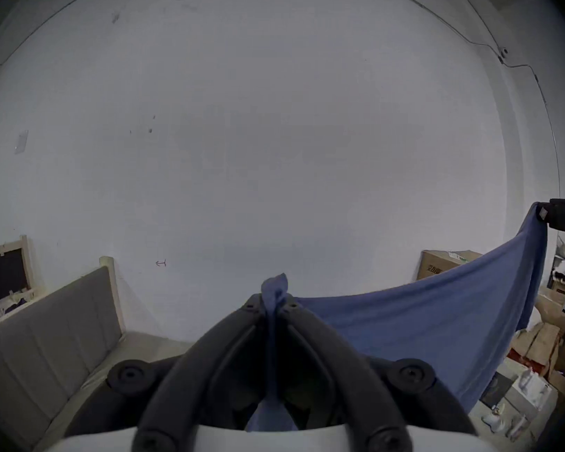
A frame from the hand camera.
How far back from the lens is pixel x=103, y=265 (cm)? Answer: 61.4 cm
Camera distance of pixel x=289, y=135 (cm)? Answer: 71.7 cm
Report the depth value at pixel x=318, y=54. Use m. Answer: 0.669 m
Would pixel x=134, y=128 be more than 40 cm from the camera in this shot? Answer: yes
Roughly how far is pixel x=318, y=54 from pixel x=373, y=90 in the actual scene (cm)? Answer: 31.3 cm
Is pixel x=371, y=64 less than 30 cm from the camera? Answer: no
